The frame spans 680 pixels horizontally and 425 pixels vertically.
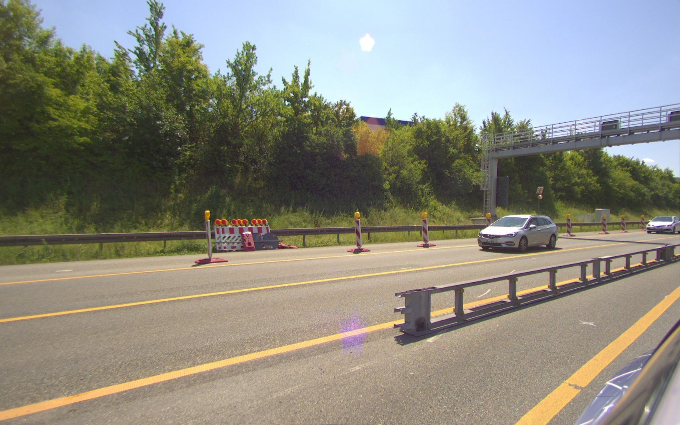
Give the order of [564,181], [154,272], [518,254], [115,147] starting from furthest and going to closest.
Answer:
[564,181]
[115,147]
[518,254]
[154,272]

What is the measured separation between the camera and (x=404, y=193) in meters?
28.8

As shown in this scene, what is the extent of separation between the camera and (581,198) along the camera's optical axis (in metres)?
47.8

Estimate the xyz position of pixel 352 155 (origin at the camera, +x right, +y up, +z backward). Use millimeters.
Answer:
(1259, 3813, -26297)

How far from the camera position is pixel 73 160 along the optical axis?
16.9 metres

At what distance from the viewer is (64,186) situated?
15.9 m

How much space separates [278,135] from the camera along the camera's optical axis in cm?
2562

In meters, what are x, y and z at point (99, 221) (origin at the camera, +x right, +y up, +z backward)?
(-10.11, -0.53, -15.08)

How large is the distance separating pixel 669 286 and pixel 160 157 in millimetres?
20202

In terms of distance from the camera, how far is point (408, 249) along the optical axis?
47.3 ft

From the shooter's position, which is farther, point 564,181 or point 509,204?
point 564,181

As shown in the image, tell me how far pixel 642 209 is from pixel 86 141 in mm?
71924

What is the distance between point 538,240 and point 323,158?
1392cm

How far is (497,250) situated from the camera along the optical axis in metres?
14.2

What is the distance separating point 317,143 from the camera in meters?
23.7

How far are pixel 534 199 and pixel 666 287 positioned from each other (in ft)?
120

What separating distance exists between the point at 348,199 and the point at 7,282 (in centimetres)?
1910

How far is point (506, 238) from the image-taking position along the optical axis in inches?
551

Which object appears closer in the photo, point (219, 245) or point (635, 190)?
point (219, 245)

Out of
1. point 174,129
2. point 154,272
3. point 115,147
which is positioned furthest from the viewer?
point 115,147

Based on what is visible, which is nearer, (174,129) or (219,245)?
(219,245)

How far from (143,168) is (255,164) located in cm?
645

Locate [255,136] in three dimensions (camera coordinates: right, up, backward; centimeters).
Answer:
(-508, 443, -2242)
